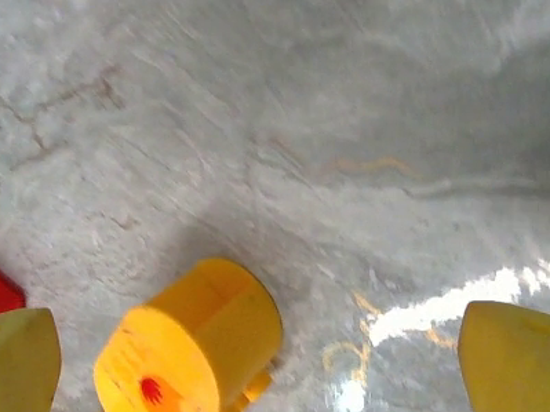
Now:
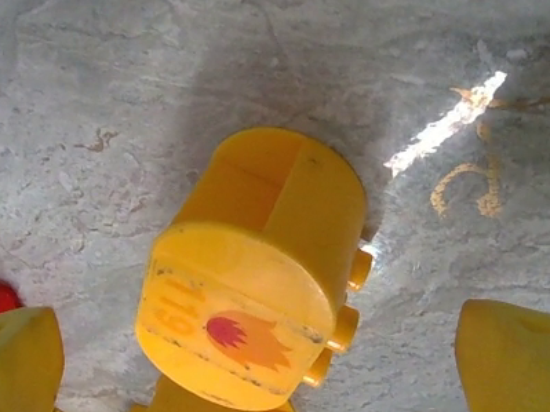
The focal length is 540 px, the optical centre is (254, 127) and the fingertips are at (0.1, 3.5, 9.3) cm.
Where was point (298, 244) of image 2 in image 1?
[213, 351]
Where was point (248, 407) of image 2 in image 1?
out of view
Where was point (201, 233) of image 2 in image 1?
[158, 317]
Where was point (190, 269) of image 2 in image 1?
[144, 337]
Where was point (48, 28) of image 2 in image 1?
[124, 141]
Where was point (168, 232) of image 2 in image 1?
[140, 307]
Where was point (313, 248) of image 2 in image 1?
[223, 358]
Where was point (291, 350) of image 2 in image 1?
out of view
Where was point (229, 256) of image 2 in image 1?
[170, 340]
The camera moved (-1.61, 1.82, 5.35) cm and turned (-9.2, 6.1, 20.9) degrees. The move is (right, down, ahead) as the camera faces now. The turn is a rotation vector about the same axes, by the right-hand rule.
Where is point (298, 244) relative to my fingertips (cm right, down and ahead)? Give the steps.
In image 1: (213, 351)
Lens distortion: small
With the camera's turn undone = (213, 351) rotated by (9.2, -6.1, -20.9) degrees = (223, 268)
Parallax in x = 223 − 298 = -75 px
Pixels from centre = 223 − 254 = -31 px
Depth = (focal length × move right − pixels from centre × move ahead) / parallax = (540 × (-1.61) − (-31) × 5.35) / (-75) = (-869.4 − (-165.85)) / (-75) = -703.55 / (-75) = 9.4 cm
Right of the camera = (x − centre x) × depth / focal length = (298 − 254) × 9.4 / 540 = 0.8 cm
Down from the camera = (y − centre y) × depth / focal length = (244 − 127) × 9.4 / 540 = 2.0 cm
From the fingertips = (right, down, depth) − fingertips = (0.8, 2.0, 9.4) − (0.1, 3.5, 9.3) = (0.7, -1.5, 0.1) cm
Between the fingers? maybe
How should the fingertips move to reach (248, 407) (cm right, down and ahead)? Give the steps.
In image 1: out of view, so can't triangulate
Estimated depth ≈ 12.4 cm
Right of the camera = (x − centre x) × depth / focal length = (248 − 254) × 12.4 / 540 = -0.1 cm
Down from the camera = (y − centre y) × depth / focal length = (407 − 127) × 12.4 / 540 = 6.4 cm
From the fingertips = (right, down, depth) − fingertips = (-0.1, 6.4, 12.4) − (0.1, 3.5, 9.3) = (-0.2, 2.9, 3.1) cm
Between the fingers? no
